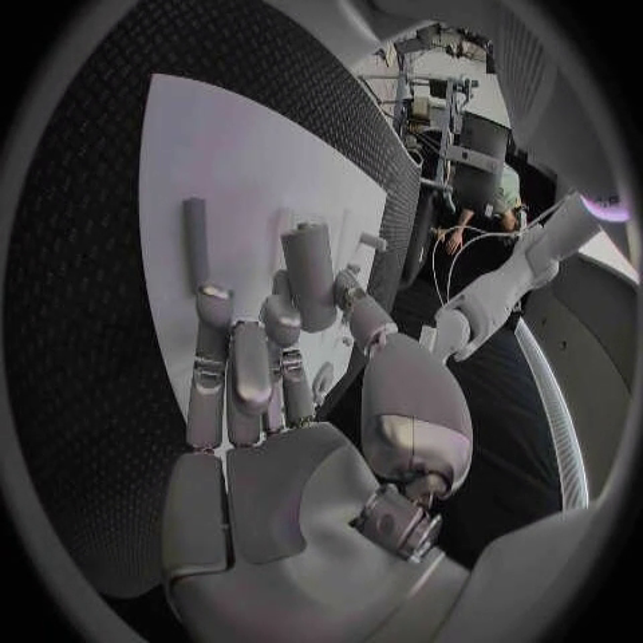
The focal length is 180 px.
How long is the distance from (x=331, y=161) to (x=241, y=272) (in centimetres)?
14.2

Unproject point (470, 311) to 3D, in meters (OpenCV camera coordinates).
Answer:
(0.332, -0.015, 0.303)

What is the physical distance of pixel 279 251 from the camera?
16.6 cm

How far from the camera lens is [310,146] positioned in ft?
0.478

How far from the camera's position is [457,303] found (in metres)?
0.332

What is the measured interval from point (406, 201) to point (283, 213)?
46.8cm

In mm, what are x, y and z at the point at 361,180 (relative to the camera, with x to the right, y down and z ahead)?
(66, -166, 231)

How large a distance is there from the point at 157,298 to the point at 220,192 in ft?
0.238

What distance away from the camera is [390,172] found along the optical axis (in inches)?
12.11

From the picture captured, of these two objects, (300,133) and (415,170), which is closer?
(300,133)

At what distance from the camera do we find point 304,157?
14.6cm

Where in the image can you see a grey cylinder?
(307, 272)

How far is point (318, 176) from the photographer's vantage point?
6.61 inches

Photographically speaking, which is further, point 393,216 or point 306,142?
point 393,216

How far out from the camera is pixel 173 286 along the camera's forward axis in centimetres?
9.9

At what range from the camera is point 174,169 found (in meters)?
0.074

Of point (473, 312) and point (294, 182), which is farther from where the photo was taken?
point (473, 312)

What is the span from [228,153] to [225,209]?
0.033 metres
